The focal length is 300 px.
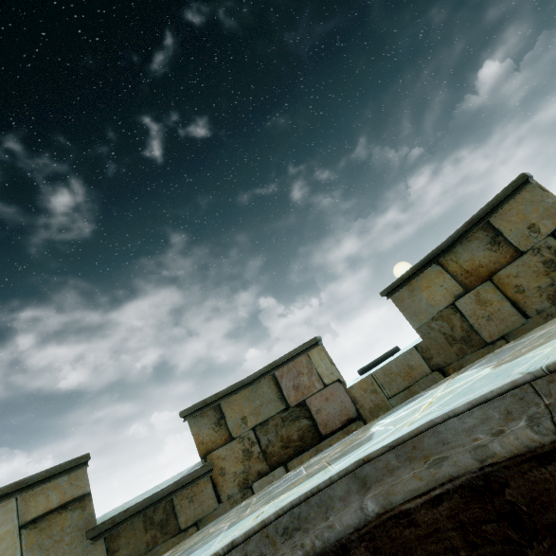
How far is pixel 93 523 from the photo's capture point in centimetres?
357

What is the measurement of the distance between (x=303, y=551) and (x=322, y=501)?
255 millimetres

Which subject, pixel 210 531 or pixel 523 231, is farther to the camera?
pixel 523 231

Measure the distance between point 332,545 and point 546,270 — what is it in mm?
3546

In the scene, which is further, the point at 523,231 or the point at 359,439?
the point at 523,231

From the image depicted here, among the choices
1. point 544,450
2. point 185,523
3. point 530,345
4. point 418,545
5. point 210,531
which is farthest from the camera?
point 185,523

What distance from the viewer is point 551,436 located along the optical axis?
131cm

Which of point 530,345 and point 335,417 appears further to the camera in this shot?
point 335,417

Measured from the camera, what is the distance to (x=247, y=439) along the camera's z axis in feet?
14.6

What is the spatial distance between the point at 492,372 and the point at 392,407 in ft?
7.04

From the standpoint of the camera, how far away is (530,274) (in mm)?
3491

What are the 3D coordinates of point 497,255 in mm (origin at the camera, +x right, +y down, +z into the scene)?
(2687, -275, 3710)

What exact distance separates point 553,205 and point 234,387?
4.67 m

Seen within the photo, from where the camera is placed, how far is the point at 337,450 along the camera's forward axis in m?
3.43

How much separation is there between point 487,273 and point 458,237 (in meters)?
0.56

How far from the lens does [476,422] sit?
1579 millimetres

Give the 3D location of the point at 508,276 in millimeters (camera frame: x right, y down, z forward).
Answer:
(2770, -20, 3653)

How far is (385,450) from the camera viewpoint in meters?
1.79

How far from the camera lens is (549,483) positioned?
135 centimetres

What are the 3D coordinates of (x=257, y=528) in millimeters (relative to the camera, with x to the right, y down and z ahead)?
(-120, 1443, 1757)

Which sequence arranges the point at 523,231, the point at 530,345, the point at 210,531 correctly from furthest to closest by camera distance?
the point at 523,231 → the point at 210,531 → the point at 530,345

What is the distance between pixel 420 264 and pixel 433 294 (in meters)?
0.44

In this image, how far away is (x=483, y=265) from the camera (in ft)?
12.6
